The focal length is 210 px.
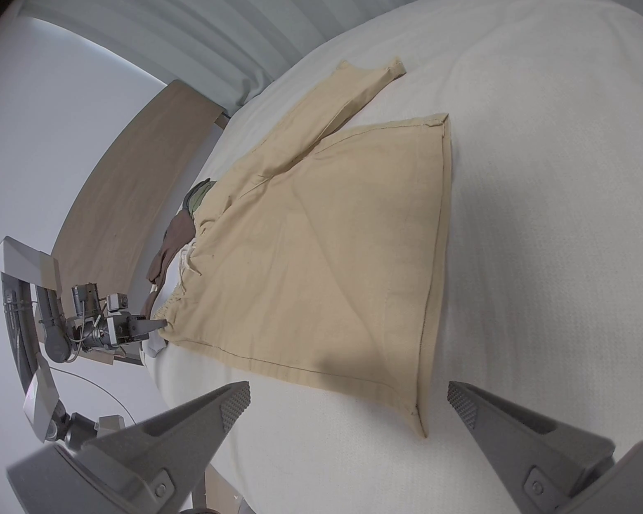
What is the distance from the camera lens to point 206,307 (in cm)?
29.6

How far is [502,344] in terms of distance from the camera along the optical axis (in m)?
0.078

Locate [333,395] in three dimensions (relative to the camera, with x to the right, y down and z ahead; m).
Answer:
(0.006, 0.094, 0.129)

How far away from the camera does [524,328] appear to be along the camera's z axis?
0.073 metres

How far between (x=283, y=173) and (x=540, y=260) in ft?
0.954

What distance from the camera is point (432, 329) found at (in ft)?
0.330

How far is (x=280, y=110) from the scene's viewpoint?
516 mm

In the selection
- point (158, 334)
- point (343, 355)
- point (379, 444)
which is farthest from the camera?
point (158, 334)

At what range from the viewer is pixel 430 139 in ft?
0.490

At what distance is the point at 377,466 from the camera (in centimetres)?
8.9

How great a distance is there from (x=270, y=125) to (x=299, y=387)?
0.566m

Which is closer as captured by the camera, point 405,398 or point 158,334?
point 405,398

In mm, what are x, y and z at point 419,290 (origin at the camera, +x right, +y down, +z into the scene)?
(55, 18, 111)

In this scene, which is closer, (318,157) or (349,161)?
(349,161)

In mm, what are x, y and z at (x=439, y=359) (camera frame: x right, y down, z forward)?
(63, 55, 96)

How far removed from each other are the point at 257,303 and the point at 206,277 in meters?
0.157

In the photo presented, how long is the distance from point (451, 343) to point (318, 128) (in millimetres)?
268

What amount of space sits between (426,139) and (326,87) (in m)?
0.308

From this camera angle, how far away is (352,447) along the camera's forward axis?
104 mm

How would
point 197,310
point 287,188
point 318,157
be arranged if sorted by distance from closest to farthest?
point 318,157, point 287,188, point 197,310

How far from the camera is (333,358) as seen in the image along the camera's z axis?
140 mm

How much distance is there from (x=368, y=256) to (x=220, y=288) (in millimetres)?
231

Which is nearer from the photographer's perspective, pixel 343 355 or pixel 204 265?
pixel 343 355
